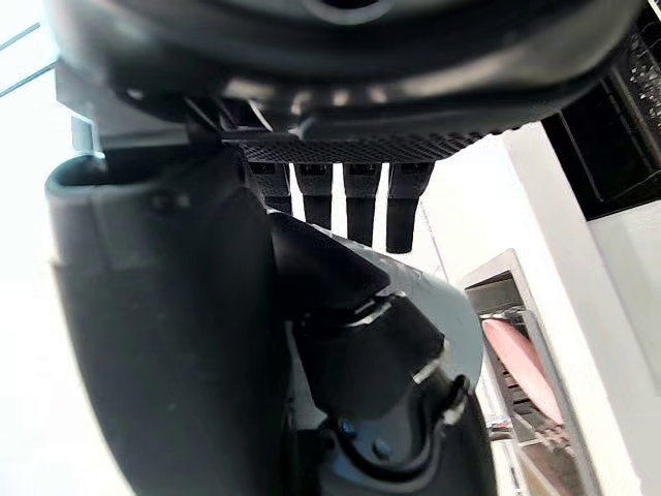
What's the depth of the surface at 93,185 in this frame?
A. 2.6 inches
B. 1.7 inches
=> B
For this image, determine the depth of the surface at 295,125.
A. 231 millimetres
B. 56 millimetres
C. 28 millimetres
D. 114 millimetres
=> B
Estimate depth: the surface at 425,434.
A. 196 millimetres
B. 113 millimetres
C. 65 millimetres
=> C
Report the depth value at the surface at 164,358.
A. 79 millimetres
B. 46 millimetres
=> B
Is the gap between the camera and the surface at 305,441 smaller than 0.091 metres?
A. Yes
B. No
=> A
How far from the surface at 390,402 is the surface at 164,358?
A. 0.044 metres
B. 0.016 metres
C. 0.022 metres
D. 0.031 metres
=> A
